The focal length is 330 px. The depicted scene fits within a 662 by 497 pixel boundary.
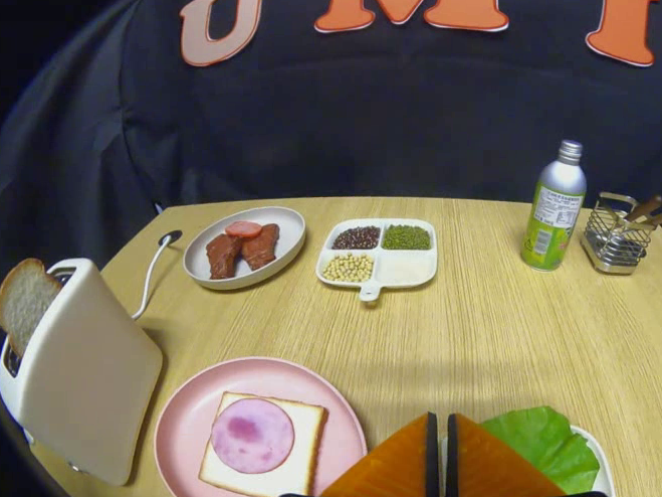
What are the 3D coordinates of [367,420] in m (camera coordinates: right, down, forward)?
(0.022, 0.172, 0.255)

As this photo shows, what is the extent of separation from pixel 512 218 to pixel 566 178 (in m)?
0.21

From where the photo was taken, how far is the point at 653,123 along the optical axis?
38.7 centimetres

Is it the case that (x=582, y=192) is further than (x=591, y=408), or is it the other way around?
(x=582, y=192)

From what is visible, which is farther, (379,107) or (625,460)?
(379,107)

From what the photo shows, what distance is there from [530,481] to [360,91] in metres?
0.70

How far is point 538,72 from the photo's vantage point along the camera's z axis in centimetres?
44.9

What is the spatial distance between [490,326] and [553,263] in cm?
15.3

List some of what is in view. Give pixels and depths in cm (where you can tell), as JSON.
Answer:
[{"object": "white toaster", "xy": [84, 371]}, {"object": "pink plate", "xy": [183, 432]}, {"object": "leafy greens", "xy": [545, 442]}, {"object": "white tray", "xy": [605, 477], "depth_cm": 12.2}, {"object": "wooden table", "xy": [494, 330], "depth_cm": 31.3}, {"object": "metal bottle", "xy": [554, 207], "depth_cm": 32.7}]

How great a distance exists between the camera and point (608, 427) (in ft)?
0.56

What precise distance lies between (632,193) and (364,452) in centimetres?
77.1

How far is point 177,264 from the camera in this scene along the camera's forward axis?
0.53 metres

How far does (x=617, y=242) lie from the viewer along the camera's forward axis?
1.058 feet

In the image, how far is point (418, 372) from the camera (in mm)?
290

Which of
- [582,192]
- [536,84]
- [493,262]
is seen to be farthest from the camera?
[536,84]

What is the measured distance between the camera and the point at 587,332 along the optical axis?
27.3cm

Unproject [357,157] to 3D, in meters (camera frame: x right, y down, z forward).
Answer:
(0.045, -0.225, 0.692)

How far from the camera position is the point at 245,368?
0.971ft
